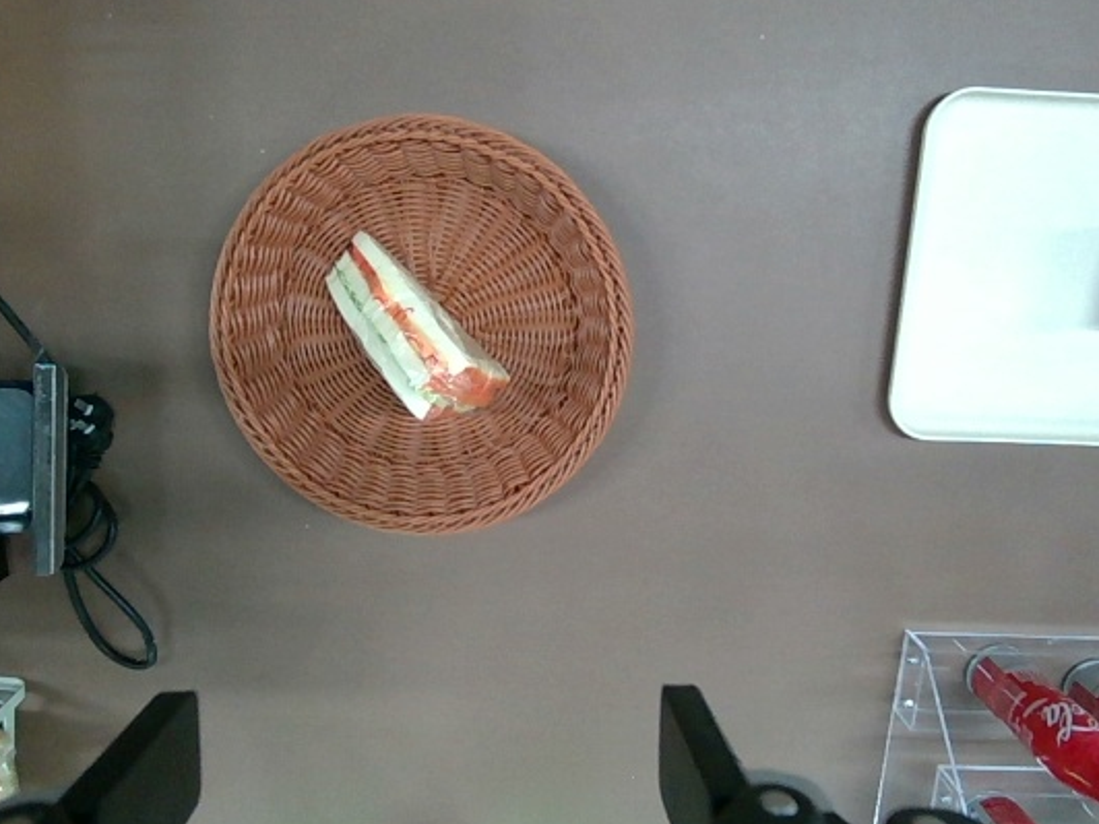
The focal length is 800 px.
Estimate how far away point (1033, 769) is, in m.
0.692
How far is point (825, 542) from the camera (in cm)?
65.0
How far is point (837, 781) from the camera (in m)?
0.691
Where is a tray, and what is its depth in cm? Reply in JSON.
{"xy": [1038, 182], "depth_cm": 59.9}
